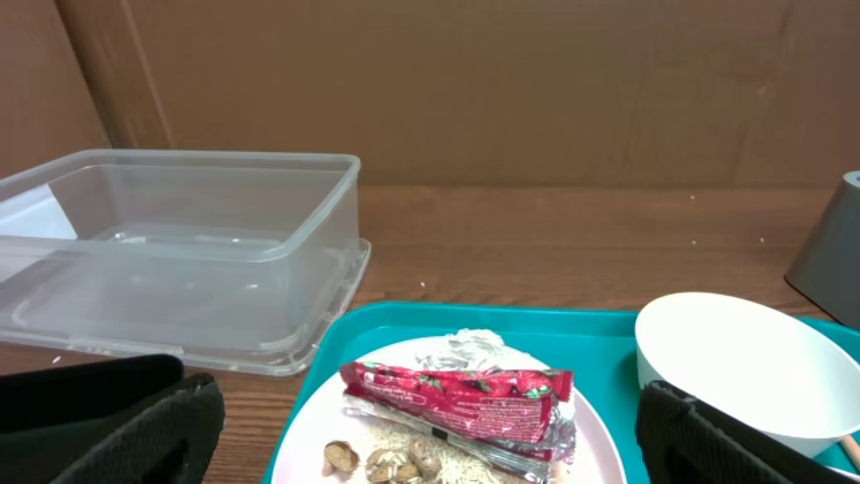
the white plate seen at (320, 425) distance along gripper axis (millimetres):
119
the white plate seen at (320, 425) left/right of gripper:
left
